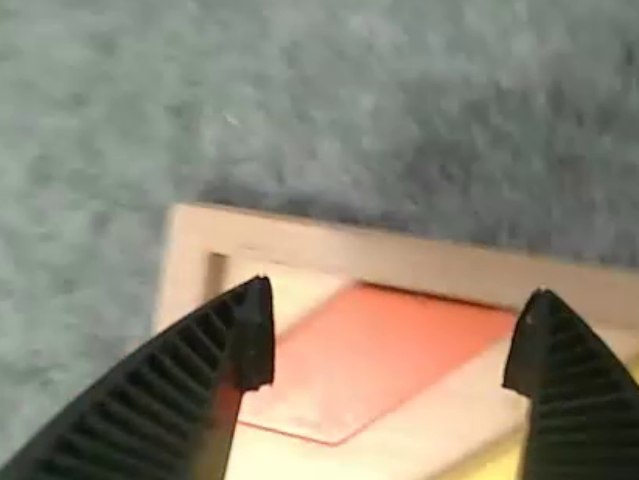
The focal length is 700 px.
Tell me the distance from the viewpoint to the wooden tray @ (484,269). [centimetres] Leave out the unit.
15.9
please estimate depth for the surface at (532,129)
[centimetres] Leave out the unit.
15.8
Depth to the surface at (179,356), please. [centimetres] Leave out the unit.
10.9
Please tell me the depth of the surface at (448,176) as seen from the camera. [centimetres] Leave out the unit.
16.5
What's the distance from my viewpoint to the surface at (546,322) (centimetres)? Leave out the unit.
11.8
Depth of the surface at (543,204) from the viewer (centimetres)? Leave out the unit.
15.9
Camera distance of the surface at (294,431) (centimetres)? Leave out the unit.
18.3
